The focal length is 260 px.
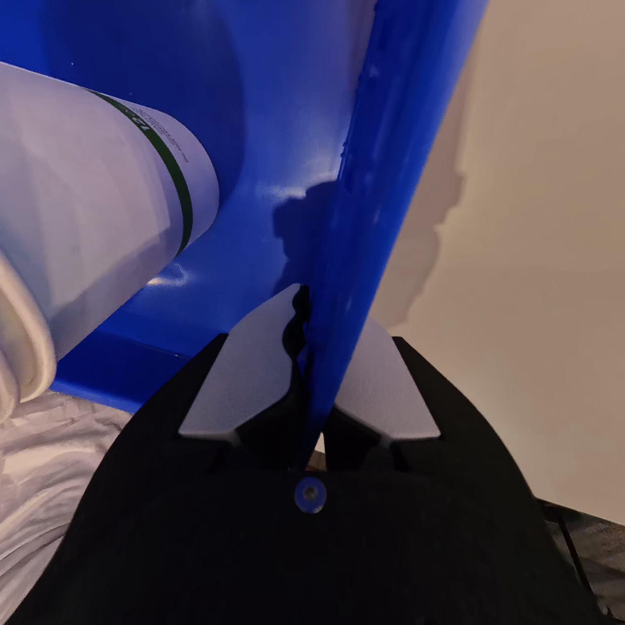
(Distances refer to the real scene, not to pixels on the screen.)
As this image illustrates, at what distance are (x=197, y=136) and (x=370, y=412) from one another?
0.15m

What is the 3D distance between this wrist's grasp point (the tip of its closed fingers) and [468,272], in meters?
0.11

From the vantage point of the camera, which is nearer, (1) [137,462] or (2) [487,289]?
(1) [137,462]

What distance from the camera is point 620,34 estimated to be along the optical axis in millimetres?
105

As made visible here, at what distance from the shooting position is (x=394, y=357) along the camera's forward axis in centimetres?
8.5

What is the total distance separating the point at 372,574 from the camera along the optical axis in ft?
0.13

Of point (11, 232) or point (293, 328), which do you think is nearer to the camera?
point (11, 232)

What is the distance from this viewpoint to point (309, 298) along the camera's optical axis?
0.13m

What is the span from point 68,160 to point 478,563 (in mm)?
115

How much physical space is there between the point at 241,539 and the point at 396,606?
25 mm

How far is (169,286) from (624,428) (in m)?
0.38

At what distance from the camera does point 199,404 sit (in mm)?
69

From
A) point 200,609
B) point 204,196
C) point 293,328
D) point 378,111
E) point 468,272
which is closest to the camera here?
point 200,609

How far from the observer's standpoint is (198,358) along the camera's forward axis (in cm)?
8.3

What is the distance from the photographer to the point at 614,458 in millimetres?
243

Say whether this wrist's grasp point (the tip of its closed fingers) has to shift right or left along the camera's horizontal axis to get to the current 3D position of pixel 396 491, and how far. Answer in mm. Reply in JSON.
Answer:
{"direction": "right", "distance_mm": 16}

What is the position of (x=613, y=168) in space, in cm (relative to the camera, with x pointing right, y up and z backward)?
(14.6, 7.0, -12.7)

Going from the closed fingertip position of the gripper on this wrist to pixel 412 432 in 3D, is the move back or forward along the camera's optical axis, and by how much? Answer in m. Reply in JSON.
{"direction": "back", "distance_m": 0.079}

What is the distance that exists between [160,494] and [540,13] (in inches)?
8.12

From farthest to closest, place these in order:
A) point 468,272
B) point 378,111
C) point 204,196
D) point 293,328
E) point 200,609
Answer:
point 468,272
point 204,196
point 293,328
point 378,111
point 200,609

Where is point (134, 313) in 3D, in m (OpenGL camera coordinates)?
(-0.134, -0.001, -0.198)

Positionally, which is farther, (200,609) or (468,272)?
(468,272)

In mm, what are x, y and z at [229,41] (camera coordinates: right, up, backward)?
(-35, 114, -111)

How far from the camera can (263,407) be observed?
0.223 feet

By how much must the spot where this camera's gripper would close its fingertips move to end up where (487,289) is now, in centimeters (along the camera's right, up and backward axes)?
(11.9, 0.5, -3.5)

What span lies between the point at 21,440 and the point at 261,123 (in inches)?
26.13

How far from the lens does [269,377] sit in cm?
7.8
